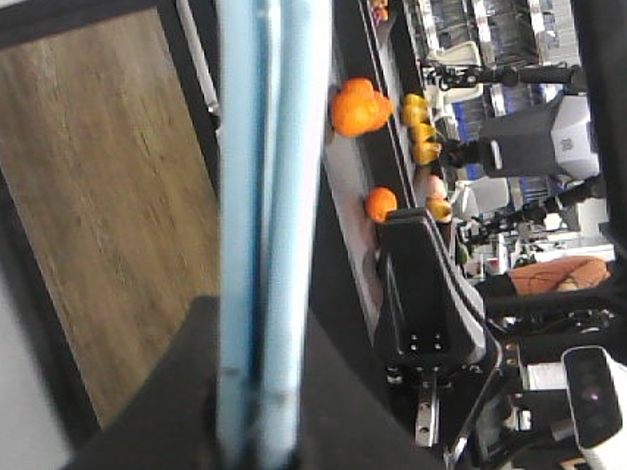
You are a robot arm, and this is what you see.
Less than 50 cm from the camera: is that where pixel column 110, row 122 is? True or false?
False.
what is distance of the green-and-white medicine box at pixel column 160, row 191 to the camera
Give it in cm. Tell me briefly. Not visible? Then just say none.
none
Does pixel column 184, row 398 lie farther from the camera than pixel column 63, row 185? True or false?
False.
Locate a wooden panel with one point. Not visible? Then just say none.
column 93, row 194
